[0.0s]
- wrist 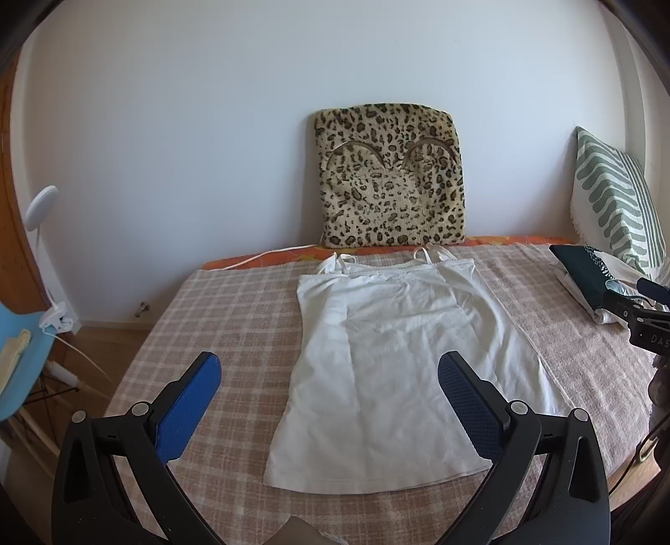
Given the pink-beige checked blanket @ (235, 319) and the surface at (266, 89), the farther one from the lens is the surface at (266, 89).
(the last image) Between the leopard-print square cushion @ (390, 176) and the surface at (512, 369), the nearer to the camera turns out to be the surface at (512, 369).
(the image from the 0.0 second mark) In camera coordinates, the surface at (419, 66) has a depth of 47.7 cm.
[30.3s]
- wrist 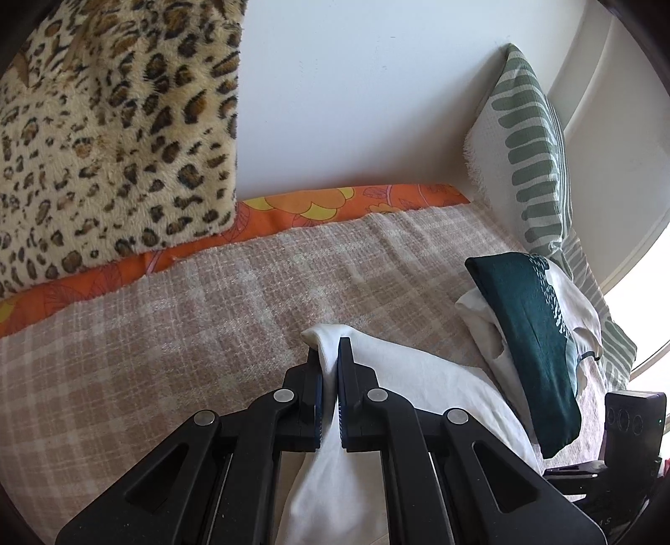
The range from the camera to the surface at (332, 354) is 10.5 cm.
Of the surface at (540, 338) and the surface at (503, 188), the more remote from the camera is the surface at (503, 188).
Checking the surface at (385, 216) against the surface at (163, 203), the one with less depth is the surface at (163, 203).
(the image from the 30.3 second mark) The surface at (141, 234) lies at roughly 17.9 cm from the camera.
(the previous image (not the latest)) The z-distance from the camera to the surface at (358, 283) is 46.6 cm.
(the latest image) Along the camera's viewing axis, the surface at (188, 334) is 16.6 cm out.
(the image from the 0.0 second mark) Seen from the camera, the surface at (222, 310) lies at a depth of 44.5 cm.
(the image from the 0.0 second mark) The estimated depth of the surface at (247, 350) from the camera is 35.3 cm.
